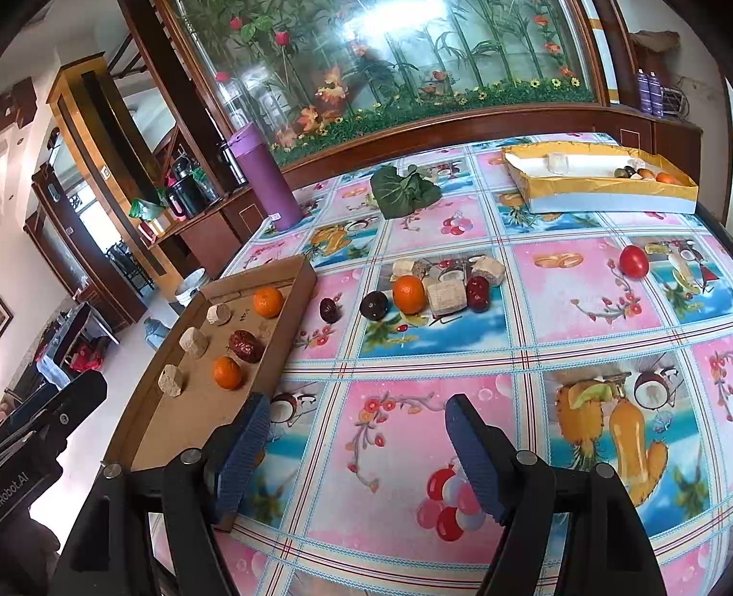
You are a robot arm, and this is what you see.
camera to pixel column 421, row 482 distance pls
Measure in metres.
0.150
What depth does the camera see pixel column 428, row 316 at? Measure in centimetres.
25.3
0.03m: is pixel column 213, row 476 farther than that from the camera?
Yes
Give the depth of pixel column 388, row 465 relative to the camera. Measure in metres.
0.166
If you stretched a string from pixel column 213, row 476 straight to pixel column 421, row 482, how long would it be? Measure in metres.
0.133
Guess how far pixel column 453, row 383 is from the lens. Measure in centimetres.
19.6
